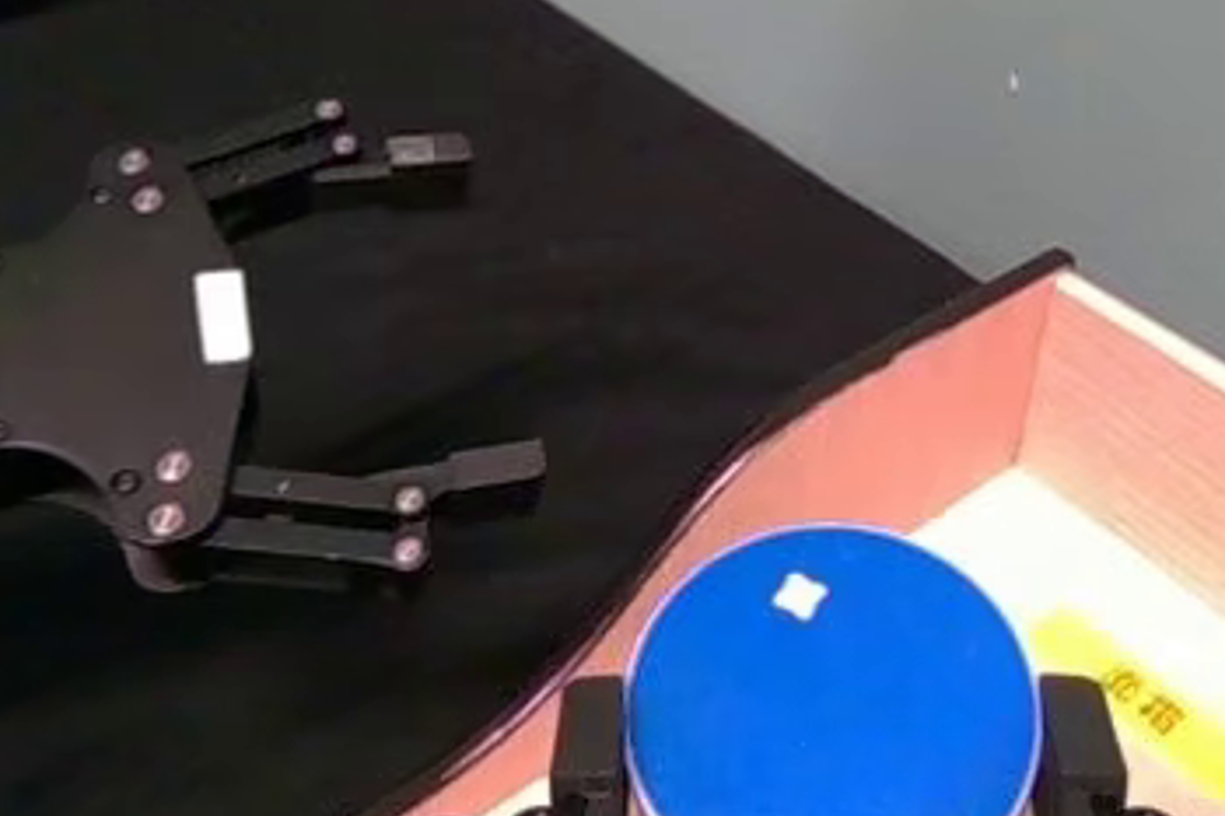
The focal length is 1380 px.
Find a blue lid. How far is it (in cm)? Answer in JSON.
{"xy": [834, 716], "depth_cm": 15.1}
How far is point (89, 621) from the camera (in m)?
0.374
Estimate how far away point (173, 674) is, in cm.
36.1
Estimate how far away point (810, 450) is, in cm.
25.5
